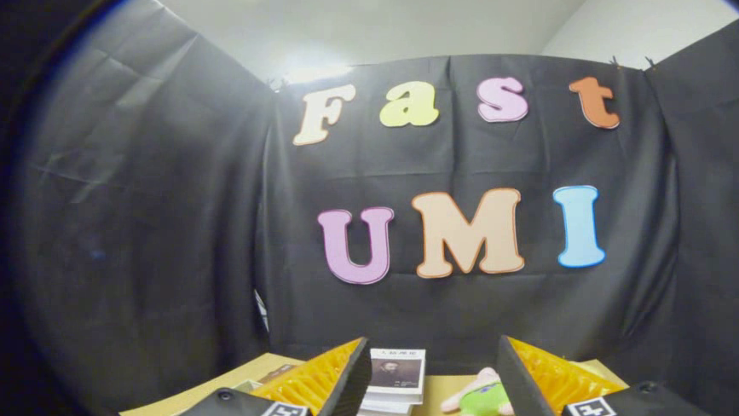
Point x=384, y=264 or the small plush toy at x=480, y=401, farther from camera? point x=384, y=264
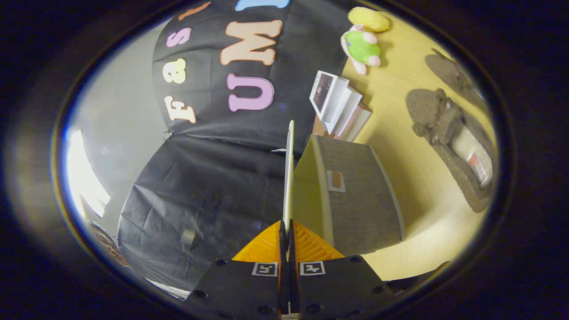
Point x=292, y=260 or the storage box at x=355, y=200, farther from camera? storage box at x=355, y=200
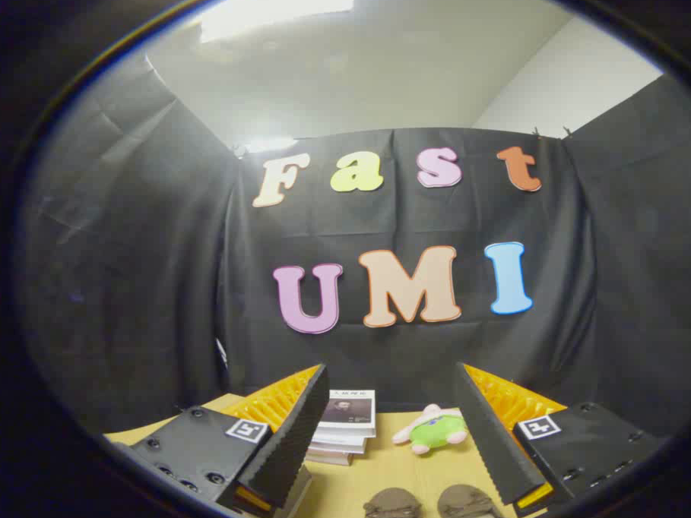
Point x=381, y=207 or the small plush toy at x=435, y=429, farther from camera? point x=381, y=207
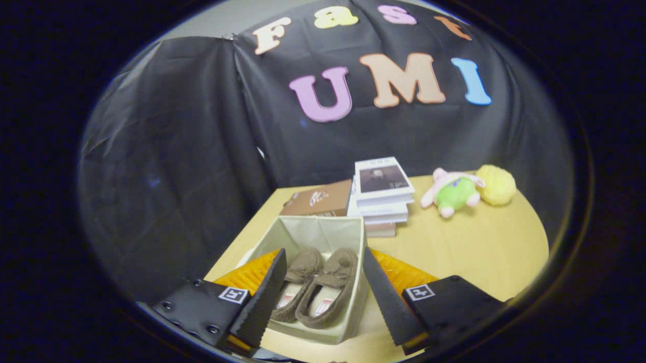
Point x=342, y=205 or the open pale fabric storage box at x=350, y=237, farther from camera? point x=342, y=205
